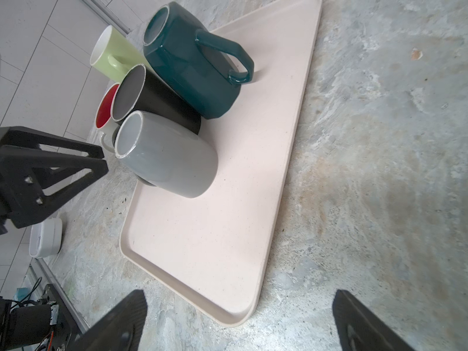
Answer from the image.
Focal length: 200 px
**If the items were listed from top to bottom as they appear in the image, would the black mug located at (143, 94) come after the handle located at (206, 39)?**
yes

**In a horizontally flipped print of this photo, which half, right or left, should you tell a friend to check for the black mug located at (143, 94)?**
right

